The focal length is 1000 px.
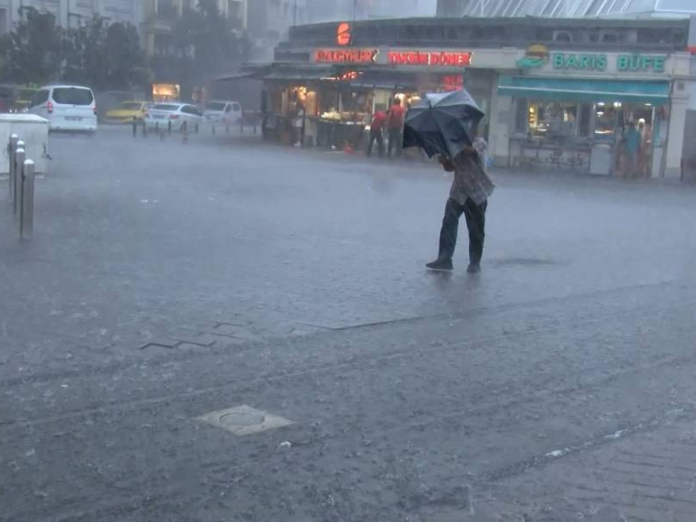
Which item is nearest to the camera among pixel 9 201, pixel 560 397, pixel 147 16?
pixel 560 397

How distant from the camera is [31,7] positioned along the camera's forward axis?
52616 millimetres

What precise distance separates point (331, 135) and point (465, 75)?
717 cm

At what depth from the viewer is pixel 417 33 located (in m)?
32.0

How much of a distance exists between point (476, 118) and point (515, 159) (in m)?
19.5

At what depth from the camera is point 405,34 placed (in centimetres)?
3240

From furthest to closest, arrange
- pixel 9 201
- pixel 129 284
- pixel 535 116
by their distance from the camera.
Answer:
pixel 535 116 → pixel 9 201 → pixel 129 284

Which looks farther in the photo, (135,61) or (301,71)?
(135,61)

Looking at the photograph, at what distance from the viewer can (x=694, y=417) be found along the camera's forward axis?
6157mm

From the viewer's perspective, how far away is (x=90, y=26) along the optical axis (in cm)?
5486

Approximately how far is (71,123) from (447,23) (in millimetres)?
13386

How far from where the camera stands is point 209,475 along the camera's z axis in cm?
493

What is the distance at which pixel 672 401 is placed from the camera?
648 centimetres

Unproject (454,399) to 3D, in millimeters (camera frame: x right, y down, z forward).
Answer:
(675, 885, 6331)

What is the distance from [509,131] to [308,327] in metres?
22.9

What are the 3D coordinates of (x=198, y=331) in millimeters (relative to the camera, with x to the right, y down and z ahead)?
(-1174, 553, 7822)

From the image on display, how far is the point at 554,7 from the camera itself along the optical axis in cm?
3549

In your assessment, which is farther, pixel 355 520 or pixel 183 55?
pixel 183 55

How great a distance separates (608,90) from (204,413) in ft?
80.9

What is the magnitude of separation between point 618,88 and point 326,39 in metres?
12.9

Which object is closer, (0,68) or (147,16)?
(0,68)

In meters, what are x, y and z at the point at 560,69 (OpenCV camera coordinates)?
(6.19, -5.56, 28.94)

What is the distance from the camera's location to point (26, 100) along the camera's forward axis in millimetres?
44207
